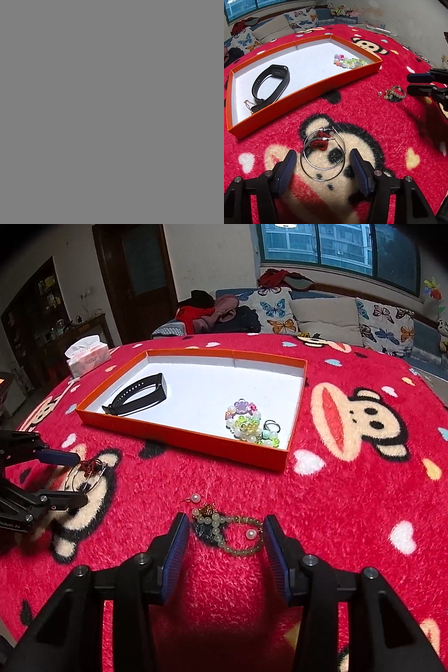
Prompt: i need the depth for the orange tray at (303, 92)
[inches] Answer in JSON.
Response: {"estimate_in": 5.4}

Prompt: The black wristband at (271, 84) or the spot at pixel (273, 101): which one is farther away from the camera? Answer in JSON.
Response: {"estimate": "black wristband at (271, 84)"}

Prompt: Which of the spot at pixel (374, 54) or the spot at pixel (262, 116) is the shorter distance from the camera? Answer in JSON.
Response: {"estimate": "spot at pixel (262, 116)"}

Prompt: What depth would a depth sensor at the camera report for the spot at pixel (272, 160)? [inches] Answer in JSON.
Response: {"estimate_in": 4.2}

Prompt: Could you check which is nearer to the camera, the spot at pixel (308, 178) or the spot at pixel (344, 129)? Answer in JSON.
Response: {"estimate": "spot at pixel (308, 178)"}

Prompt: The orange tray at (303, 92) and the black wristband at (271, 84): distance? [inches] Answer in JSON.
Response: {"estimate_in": 3.5}

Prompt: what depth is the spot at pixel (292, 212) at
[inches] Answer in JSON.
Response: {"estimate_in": 3.0}

